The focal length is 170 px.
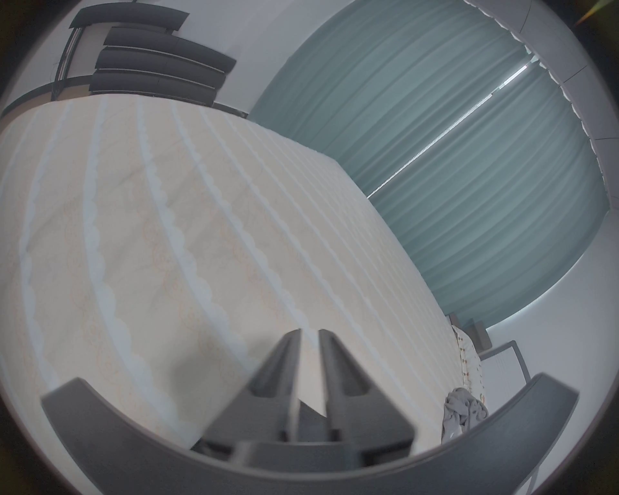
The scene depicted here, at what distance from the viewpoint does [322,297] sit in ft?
0.752

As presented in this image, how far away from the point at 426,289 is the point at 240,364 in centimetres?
105.9

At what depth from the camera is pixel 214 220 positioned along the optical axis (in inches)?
7.03

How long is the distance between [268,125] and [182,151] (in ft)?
5.723

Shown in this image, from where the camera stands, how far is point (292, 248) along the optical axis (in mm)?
245

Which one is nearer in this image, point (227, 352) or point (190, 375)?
point (190, 375)

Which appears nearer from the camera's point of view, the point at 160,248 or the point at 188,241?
the point at 160,248

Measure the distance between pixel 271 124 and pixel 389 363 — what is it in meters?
1.997

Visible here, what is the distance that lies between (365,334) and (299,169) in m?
0.445

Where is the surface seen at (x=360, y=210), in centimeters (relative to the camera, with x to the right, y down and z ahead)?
(21.8, -15.1, 67.1)

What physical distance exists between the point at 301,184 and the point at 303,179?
0.151 feet

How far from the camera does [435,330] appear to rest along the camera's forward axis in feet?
1.855

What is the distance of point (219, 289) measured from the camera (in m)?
0.141

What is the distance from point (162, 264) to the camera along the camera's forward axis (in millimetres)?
115

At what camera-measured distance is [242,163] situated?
283mm

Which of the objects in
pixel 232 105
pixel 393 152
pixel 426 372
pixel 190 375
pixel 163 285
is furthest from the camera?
pixel 232 105

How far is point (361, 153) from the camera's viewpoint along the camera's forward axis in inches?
46.56

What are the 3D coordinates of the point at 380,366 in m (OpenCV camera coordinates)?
(0.117, 0.194, 0.222)

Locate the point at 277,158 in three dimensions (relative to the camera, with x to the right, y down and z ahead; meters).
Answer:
(-0.082, -0.237, 0.410)

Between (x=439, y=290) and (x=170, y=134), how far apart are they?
69.19 inches

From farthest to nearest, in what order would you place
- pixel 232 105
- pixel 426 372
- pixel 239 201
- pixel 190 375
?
pixel 232 105
pixel 426 372
pixel 239 201
pixel 190 375

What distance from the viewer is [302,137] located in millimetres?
1371

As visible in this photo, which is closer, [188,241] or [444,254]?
[188,241]
